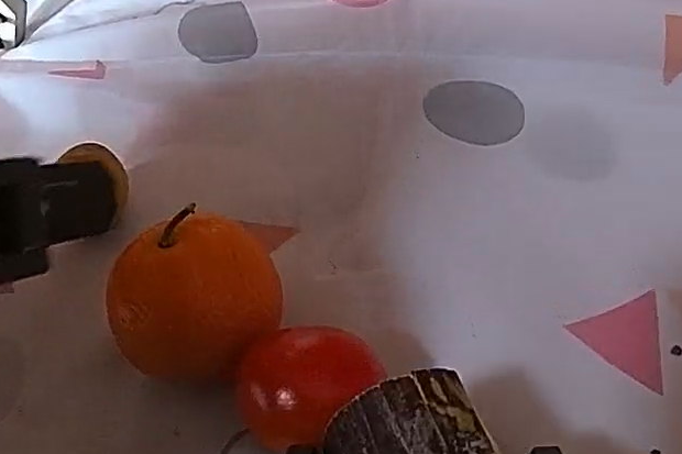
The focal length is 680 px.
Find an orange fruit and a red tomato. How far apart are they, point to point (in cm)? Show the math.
Orange fruit: pixel (195, 287), depth ≈ 13.2 cm
Red tomato: pixel (299, 377), depth ≈ 12.7 cm
Difference across the image ≈ 2.8 cm
Depth difference = 13.2 - 12.7 = 0.5 cm
Straight-line distance = √(difference across the image² + depth difference²) = √(2.8² + 0.5²) = 2.8 cm
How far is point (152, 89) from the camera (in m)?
0.223
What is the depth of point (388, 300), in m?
0.163
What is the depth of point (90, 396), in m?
0.148
